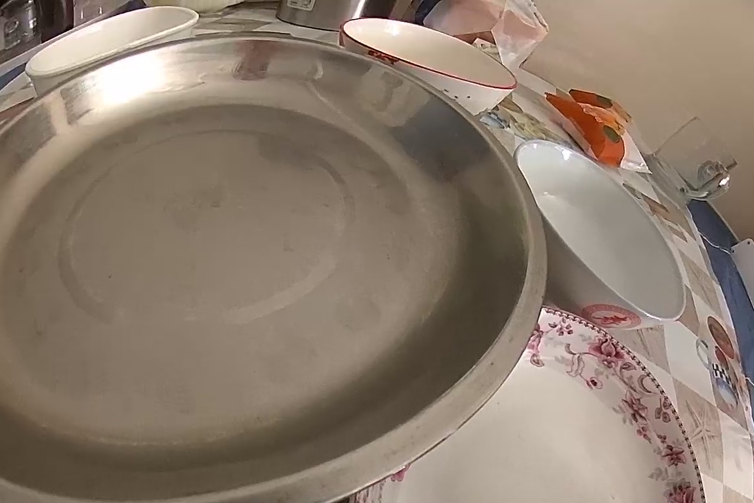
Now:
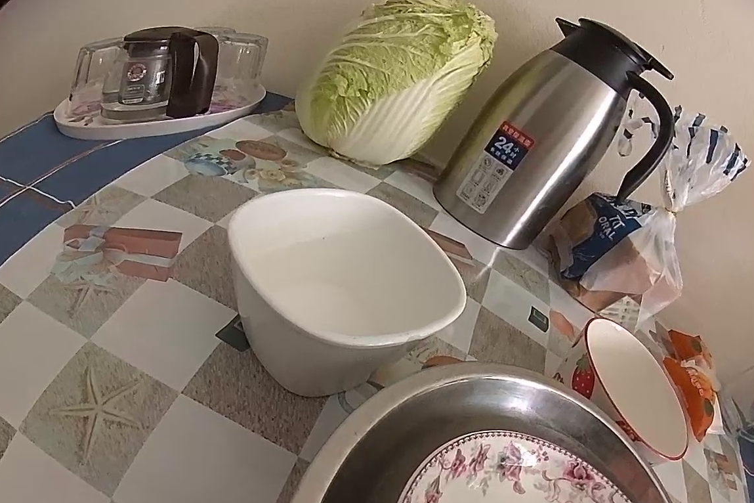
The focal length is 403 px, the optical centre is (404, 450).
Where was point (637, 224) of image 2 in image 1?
out of view
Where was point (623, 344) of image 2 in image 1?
[430, 40]
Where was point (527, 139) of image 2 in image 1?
out of view
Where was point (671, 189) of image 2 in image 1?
out of view
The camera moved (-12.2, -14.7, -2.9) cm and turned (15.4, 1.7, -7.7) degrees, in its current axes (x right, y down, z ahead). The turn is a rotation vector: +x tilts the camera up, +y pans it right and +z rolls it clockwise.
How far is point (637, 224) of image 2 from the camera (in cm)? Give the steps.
Same point in image 1: out of view, so can't triangulate
Depth by eye ~ 29.7 cm
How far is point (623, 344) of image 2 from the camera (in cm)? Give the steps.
Same point in image 1: (430, 40)
Lens distortion: too large to triangulate
Depth by eye ~ 27.0 cm
